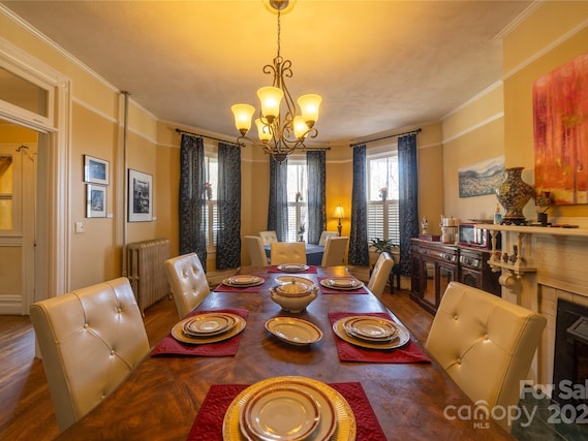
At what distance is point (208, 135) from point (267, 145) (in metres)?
2.88

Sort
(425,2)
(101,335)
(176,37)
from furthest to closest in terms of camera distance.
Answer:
(176,37) > (425,2) > (101,335)

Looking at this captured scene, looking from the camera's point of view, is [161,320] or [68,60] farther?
[161,320]

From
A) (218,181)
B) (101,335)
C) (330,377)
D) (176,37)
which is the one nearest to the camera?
(330,377)

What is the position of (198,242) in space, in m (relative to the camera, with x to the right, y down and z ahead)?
(-1.60, 0.37, 4.43)

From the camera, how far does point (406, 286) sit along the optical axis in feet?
14.5

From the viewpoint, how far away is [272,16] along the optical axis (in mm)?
1957

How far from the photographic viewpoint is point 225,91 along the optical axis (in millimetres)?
3144

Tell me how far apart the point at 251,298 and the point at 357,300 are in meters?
0.66

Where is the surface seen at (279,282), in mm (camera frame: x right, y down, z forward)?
(-109, 467, 1974)

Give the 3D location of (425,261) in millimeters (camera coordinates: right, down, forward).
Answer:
(1816, 573, 3624)

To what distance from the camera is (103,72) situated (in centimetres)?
279

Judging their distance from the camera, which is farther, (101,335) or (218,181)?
(218,181)

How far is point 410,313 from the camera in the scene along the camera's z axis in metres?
3.44

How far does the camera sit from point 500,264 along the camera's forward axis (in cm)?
201

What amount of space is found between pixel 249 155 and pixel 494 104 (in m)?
3.89

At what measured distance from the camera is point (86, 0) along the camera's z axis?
1.83 m

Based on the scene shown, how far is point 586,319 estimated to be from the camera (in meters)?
1.50

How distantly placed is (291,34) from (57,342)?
8.00 ft

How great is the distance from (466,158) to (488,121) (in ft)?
1.79

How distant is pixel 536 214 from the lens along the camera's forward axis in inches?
72.5

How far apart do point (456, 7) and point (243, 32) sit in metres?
1.59
